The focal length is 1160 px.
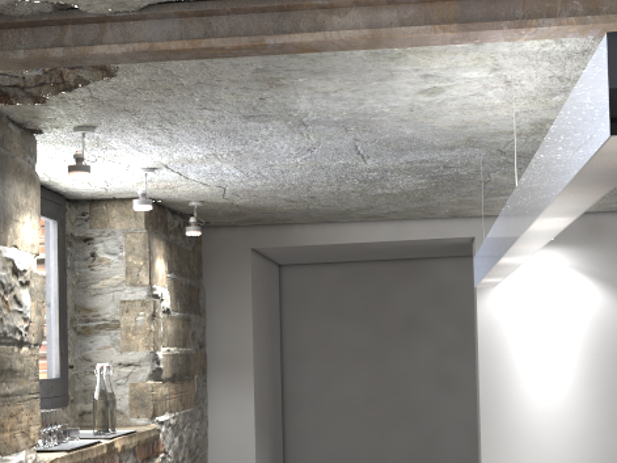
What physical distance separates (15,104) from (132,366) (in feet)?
7.35

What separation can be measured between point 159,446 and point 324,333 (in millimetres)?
2810

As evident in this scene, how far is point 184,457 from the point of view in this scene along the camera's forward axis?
5.99 meters

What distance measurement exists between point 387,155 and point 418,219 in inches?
88.4

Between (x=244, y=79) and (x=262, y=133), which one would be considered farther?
(x=262, y=133)

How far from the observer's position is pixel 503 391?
6.58 meters

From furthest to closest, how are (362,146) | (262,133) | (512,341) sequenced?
(512,341)
(362,146)
(262,133)

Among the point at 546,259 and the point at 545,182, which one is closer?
the point at 545,182

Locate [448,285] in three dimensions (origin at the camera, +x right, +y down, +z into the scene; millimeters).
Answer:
(962, 372, 8028)

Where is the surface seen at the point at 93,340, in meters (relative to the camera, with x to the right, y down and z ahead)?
(-1.02, 0.51, 5.44)

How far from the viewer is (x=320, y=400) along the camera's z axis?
803 cm

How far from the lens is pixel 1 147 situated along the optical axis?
3.54 metres

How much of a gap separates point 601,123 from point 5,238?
2544 mm

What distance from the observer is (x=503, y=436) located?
6.55 meters

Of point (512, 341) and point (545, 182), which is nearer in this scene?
point (545, 182)

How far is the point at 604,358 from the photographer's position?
6.54 m

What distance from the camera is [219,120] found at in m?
3.74

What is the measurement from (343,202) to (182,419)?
1.41 metres

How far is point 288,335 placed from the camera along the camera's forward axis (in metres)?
8.09

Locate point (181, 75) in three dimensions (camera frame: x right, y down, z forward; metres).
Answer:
(-0.34, -0.42, 3.14)

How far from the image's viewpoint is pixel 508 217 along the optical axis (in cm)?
267

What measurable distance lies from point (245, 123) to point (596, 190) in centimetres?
221

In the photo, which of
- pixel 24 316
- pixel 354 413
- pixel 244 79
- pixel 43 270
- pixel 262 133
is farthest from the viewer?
pixel 354 413
